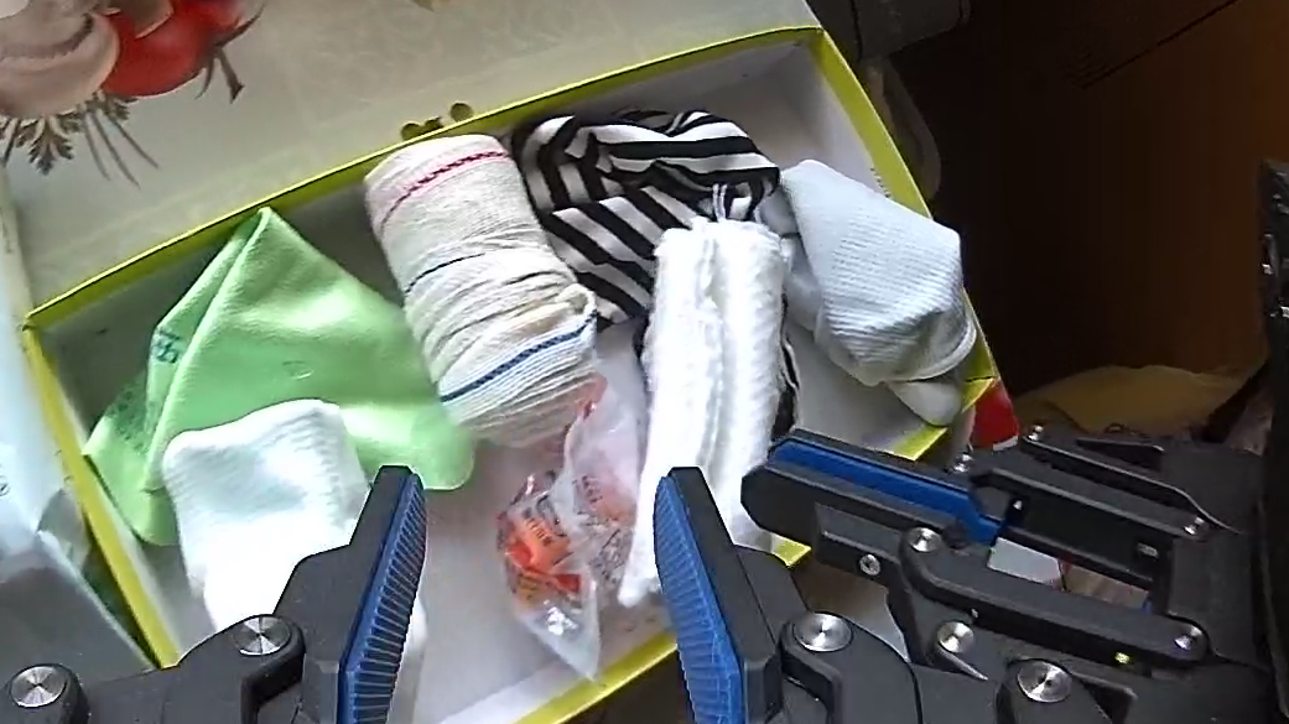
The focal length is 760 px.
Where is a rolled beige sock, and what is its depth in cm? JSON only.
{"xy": [477, 281], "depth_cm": 18.4}
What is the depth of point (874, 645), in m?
0.075
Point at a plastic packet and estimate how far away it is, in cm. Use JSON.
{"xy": [564, 556], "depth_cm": 18.2}
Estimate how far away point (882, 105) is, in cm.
63.3
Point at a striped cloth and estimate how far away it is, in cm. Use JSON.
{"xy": [638, 183], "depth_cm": 22.8}
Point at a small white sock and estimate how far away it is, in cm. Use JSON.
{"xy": [265, 493], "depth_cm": 15.7}
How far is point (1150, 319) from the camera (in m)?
0.747
